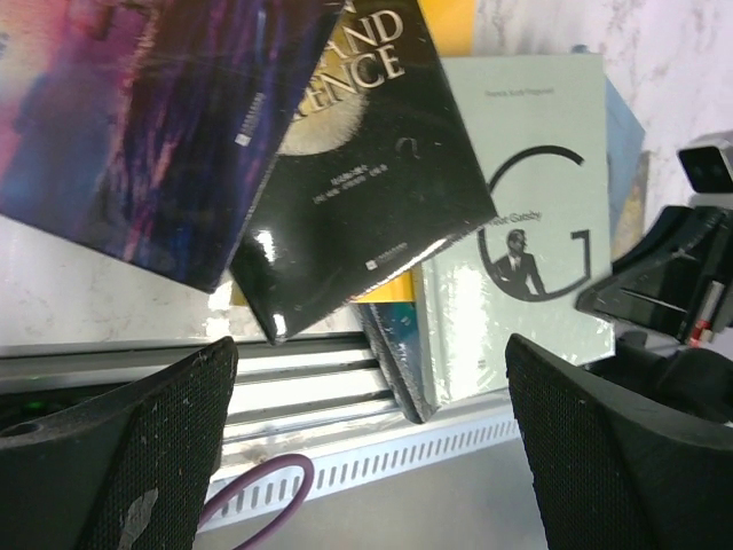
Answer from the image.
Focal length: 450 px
nearer to lens (the spot at pixel x=126, y=220 / the spot at pixel x=354, y=147) ... the spot at pixel x=126, y=220
camera-to-spot at pixel x=131, y=131 distance ... 18.2 cm
range the spot at pixel x=131, y=131 to the spot at pixel x=176, y=94 ... 2.4 cm
the spot at pixel x=71, y=127 depth (from camera) ... 17.3 cm
depth to the spot at pixel x=94, y=272 ... 23.4 cm
the spot at pixel x=235, y=83 distance from lens ... 19.5 cm
depth at the spot at pixel x=176, y=94 ... 18.6 cm
3D distance between the spot at pixel x=71, y=127 and the spot at pixel x=126, y=220 ... 4.0 cm
